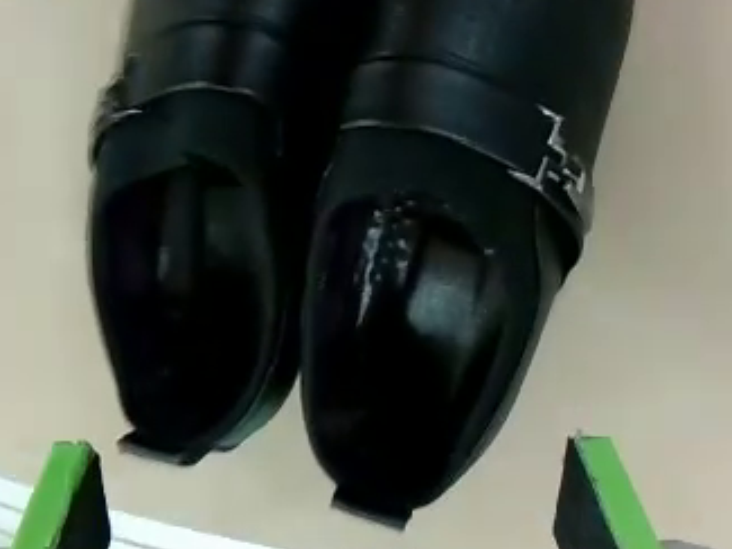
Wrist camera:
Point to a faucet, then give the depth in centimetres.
No faucet visible.

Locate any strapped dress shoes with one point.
(350, 131)

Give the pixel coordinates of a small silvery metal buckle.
(564, 160)

